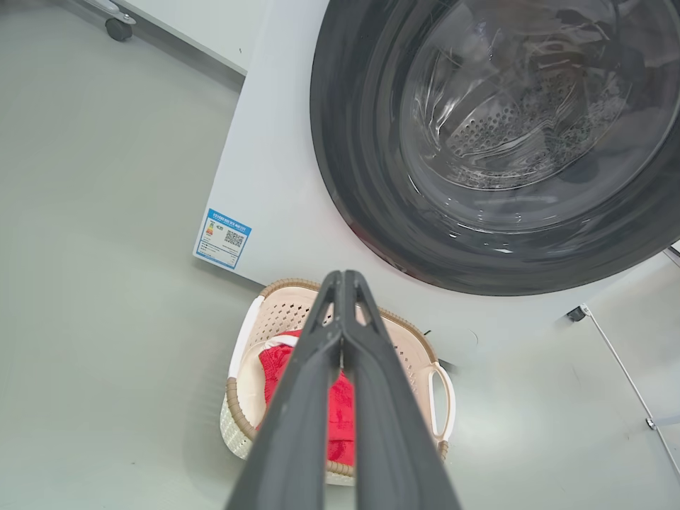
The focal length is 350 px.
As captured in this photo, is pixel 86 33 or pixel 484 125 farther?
pixel 86 33

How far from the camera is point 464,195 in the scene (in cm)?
47.6

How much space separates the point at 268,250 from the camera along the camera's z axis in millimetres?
588

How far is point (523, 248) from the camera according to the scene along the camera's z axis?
1.594 ft

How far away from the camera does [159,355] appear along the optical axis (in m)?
0.476

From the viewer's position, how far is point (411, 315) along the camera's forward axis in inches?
24.96

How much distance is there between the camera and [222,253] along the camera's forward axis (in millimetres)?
615

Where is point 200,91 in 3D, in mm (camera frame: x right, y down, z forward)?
(-378, -444, 946)

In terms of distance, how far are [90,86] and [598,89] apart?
0.924 metres

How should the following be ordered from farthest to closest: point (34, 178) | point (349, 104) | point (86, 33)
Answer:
1. point (86, 33)
2. point (34, 178)
3. point (349, 104)

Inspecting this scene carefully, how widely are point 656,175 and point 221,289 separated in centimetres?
63.8

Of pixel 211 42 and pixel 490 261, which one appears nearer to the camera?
pixel 490 261

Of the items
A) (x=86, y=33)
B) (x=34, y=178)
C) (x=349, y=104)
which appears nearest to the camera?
(x=349, y=104)

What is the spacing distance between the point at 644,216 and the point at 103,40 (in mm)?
1188

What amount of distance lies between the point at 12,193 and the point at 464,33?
0.662 meters

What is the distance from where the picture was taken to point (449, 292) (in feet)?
1.881

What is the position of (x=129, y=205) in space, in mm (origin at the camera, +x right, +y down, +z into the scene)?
(-372, -87, 609)

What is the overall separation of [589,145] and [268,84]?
40.3 centimetres

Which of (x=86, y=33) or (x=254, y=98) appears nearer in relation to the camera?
(x=254, y=98)

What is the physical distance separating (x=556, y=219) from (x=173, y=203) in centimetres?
64.7

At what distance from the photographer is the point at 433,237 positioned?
0.483m

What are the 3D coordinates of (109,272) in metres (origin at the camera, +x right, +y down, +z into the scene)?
(-0.348, 0.026, 0.515)

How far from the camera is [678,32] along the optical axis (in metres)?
0.318
